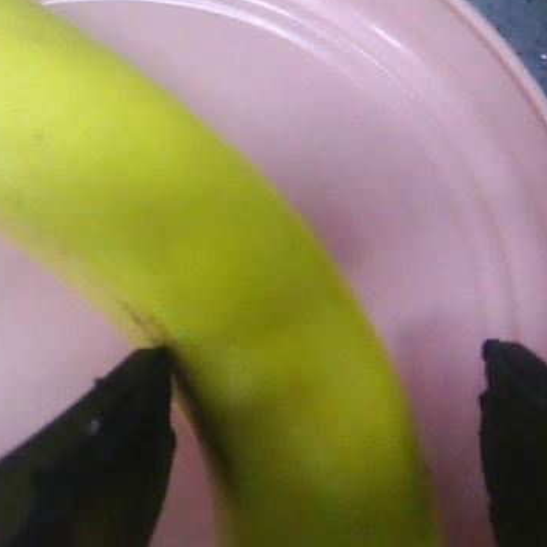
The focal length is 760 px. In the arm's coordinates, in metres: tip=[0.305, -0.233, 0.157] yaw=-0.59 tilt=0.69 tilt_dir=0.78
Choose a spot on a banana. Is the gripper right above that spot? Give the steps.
Banana: at (33, 119)
Spot straight below the gripper: (321, 436)
Offset right in the picture ≈ -0.048 m
Offset up in the picture ≈ 0.047 m
Picture right, in the arm's axes = (cos(yaw), sin(yaw)) = (cos(-0.59), sin(-0.59)) = (0.831, -0.556)
Picture up, in the arm's axes = (-sin(yaw), cos(yaw)) = (0.556, 0.831)
Move = offset right * picture right + offset up * picture up = -0.048 * (0.831, -0.556) + 0.047 * (0.556, 0.831) = (-0.014, 0.066) m
New position = tip + move = (0.305, -0.233) + (-0.014, 0.066) = (0.291, -0.167) m
Distance to move = sqrt((-0.014)^2 + 0.066^2) = 0.067 m
Lined up (within 0.02 m)? 0.067 >= 0.02, so no
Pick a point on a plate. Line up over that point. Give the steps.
Plate: at (314, 42)
Spot straight below the gripper: (321, 436)
Offset right in the picture ≈ 0.003 m
Offset up in the picture ≈ 0.094 m
Picture right, in the arm's axes = (cos(yaw), sin(yaw)) = (cos(-0.59), sin(-0.59)) = (0.831, -0.556)
Picture up, in the arm's axes = (-sin(yaw), cos(yaw)) = (0.556, 0.831)
Move = offset right * picture right + offset up * picture up = 0.003 * (0.831, -0.556) + 0.094 * (0.556, 0.831) = (0.055, 0.076) m
New position = tip + move = (0.305, -0.233) + (0.055, 0.076) = (0.360, -0.157) m
Distance to move = sqrt(0.055^2 + 0.076^2) = 0.094 m
Lined up already (within 0.02 m)? 0.094 >= 0.02, so no
